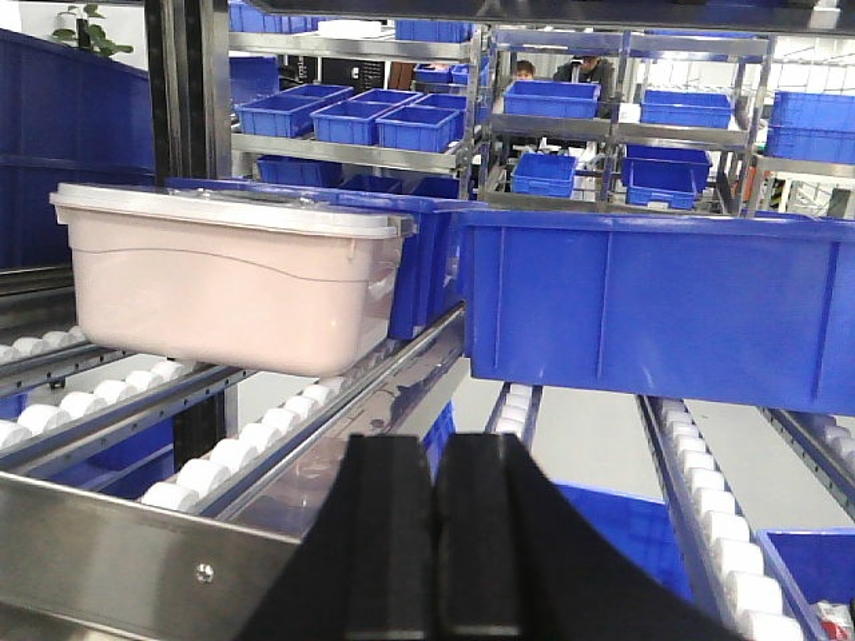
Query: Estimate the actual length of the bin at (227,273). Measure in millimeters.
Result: 294 mm
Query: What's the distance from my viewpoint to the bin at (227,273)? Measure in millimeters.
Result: 571 mm
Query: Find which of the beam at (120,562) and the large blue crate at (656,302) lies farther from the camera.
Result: the large blue crate
